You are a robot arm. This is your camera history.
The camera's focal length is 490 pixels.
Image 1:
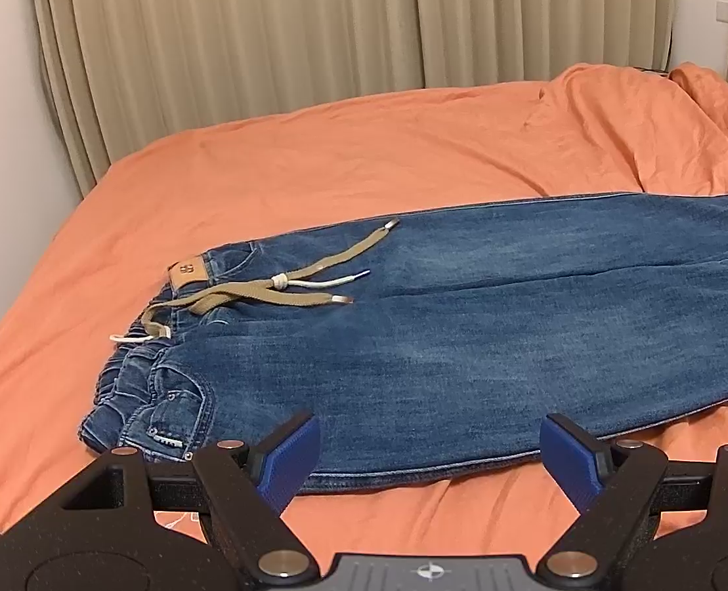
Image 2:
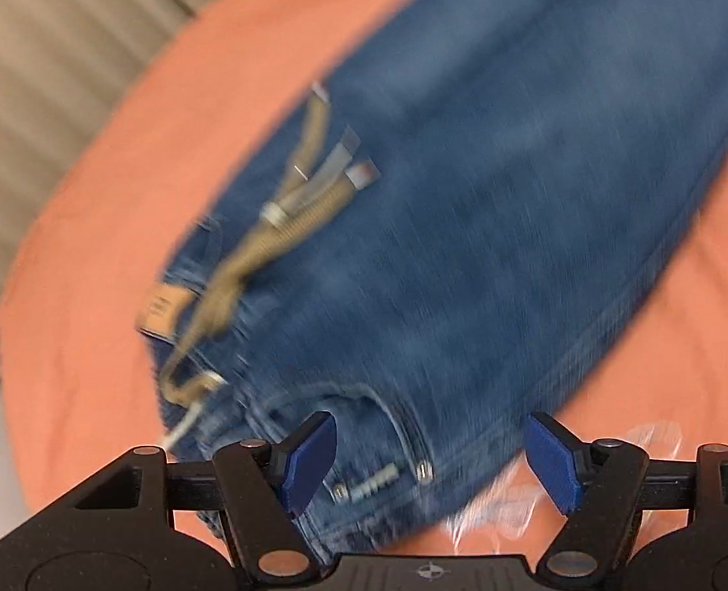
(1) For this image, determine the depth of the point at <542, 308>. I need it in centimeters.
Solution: 26.6
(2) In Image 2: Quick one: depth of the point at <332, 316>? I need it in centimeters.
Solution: 31.6
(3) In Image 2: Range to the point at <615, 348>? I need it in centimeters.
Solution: 24.5
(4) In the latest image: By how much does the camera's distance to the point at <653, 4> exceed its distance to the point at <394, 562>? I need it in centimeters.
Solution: 25.0
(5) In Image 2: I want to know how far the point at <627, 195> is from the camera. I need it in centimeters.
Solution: 26.6
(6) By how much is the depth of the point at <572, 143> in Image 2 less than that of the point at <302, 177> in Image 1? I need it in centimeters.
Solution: 53.7
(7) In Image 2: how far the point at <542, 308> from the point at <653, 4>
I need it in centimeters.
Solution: 29.7
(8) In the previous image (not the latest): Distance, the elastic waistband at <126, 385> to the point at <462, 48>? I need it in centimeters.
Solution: 169.7
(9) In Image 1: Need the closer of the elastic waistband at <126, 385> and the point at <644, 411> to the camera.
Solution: point at <644, 411>
